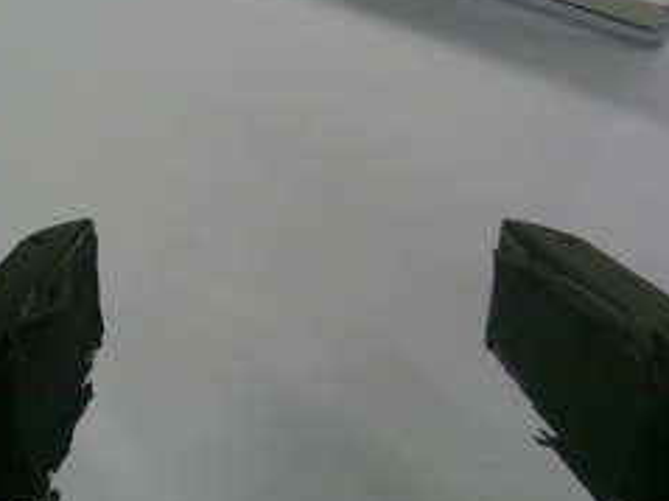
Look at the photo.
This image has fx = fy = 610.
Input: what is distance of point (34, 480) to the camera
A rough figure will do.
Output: ~7 cm
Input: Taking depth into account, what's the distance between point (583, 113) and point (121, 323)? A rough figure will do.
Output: ~17 cm
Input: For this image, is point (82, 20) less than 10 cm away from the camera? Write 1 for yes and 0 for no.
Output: 0
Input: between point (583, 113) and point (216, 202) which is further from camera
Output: Point (583, 113)
